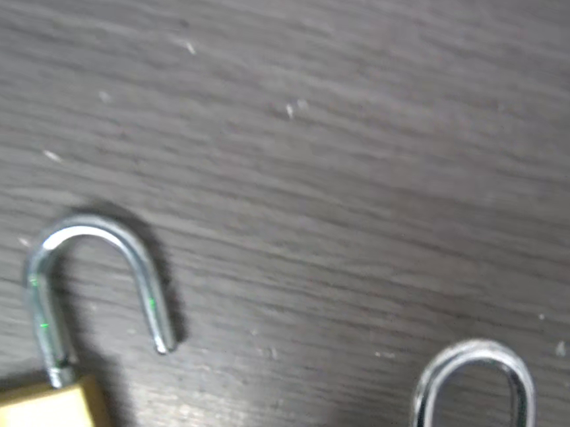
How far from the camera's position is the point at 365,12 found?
10.0cm

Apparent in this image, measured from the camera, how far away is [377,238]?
101 mm

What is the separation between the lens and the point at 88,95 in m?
0.109

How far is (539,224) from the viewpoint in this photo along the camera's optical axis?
9.5 cm

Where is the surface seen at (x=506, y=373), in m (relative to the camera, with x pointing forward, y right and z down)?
(0.097, 0.054, 0.036)

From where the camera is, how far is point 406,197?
0.327 feet

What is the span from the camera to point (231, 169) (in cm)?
10.5

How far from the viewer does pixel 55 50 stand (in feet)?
0.361

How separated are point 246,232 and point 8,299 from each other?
5.7 centimetres

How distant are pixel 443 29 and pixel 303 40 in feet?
0.099

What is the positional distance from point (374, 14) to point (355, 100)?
1.7cm

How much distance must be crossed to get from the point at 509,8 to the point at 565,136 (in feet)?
0.094

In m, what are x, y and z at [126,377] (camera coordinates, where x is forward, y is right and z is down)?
(0.110, -0.037, 0.038)

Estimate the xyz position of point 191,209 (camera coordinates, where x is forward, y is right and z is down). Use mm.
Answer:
(107, -20, 0)

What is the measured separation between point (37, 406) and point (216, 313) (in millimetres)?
42

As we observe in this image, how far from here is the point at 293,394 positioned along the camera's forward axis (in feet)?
0.344

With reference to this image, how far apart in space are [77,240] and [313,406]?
0.213ft

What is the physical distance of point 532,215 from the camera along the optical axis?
0.314 ft
